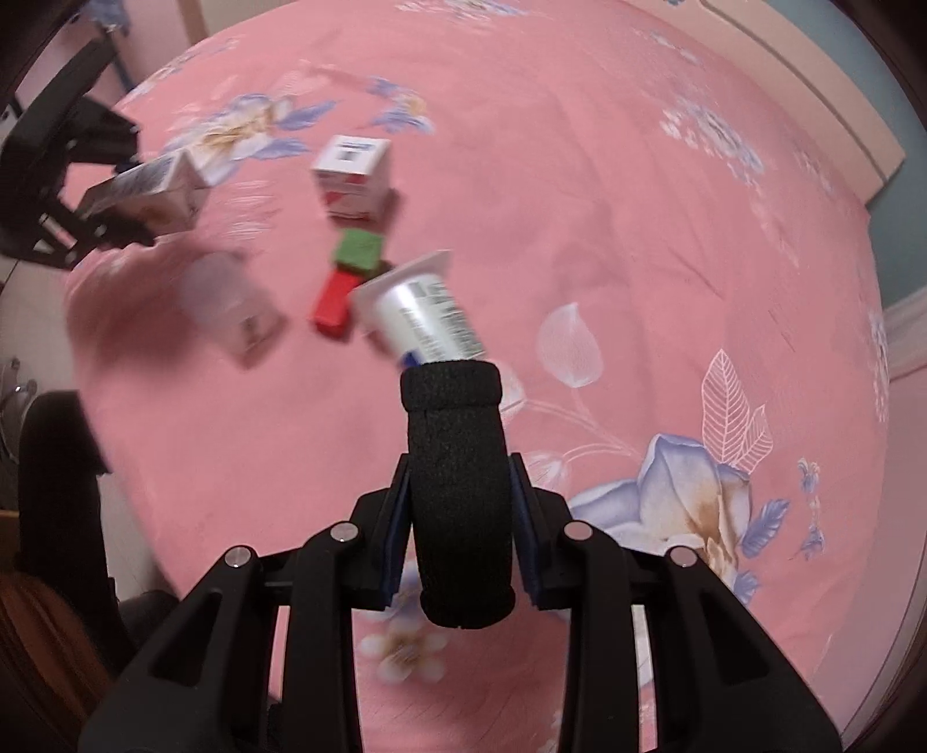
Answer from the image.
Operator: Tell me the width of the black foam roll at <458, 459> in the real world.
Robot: 2.8 centimetres
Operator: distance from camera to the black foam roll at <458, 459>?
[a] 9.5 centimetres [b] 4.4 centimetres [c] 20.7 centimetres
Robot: a
